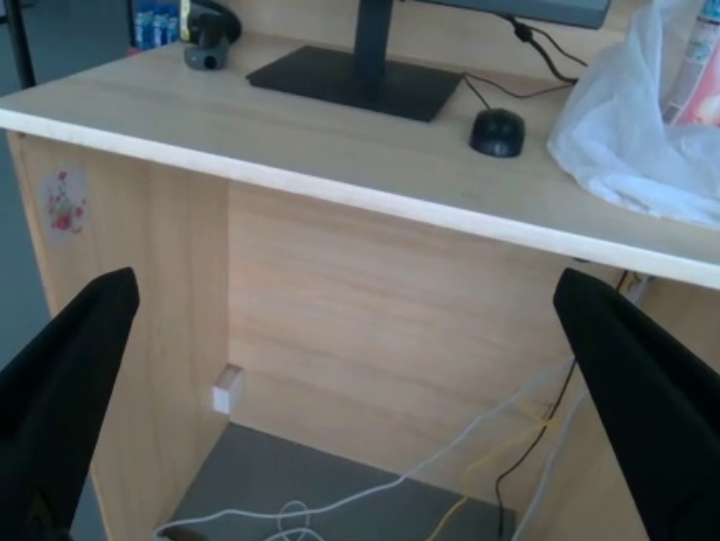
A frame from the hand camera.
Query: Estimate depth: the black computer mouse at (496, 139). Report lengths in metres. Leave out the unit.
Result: 0.532
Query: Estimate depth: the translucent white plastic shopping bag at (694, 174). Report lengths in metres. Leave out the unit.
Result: 0.426
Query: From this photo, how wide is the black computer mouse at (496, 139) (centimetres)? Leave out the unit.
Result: 4.9
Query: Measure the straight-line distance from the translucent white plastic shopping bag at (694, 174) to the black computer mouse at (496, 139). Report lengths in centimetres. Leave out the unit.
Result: 17.0
